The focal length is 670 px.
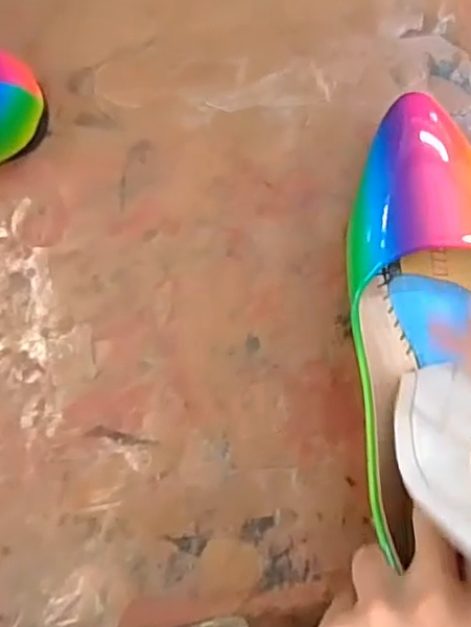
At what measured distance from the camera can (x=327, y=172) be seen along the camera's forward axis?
33.7cm

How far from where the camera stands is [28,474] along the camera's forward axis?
370mm

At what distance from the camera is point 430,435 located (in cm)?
28.7

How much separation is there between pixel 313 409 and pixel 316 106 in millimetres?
156

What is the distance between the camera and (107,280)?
1.182ft

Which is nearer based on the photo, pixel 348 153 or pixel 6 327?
pixel 348 153

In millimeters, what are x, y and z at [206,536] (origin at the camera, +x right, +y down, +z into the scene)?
(-11, 105, 353)

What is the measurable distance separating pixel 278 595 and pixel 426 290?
16.3cm

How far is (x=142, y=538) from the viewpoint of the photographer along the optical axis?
0.359 meters

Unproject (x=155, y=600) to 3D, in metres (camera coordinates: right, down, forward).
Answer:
(-0.034, 0.134, 0.359)

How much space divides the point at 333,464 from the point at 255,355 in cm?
6.7

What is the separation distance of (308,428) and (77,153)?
0.185 meters

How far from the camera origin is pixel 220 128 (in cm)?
35.0

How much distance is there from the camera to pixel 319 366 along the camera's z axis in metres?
0.345

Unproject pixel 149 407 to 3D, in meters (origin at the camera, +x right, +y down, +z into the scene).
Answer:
(-0.040, 0.044, 0.359)

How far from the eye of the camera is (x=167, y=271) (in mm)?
353

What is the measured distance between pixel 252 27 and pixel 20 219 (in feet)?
0.513

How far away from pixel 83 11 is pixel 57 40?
0.067 ft

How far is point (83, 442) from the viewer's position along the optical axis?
1.199 feet
